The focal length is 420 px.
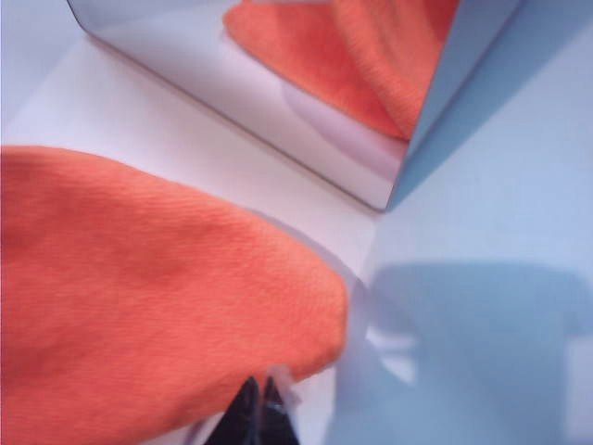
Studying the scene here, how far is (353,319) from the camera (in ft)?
0.57

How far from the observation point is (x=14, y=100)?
0.754 ft

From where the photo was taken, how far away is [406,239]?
17.8 centimetres

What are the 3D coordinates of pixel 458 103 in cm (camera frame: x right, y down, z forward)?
(7.1, -5.3, 19.1)

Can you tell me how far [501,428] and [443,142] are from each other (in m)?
0.12

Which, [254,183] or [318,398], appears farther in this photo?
[254,183]

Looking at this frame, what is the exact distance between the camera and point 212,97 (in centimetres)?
20.0

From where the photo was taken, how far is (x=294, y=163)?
0.20m

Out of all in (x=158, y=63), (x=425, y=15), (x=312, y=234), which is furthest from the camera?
(x=158, y=63)

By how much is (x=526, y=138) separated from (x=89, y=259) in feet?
0.62

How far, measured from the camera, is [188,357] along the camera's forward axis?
16.0 centimetres

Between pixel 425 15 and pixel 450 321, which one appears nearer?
pixel 425 15

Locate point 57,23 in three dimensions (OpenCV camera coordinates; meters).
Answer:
(-0.139, -0.113, 0.241)

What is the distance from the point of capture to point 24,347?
0.16 metres

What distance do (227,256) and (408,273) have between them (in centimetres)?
7.4

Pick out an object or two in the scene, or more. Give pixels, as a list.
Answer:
- mirror [306,103]

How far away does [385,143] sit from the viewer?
144 mm

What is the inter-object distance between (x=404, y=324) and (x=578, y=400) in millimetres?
66
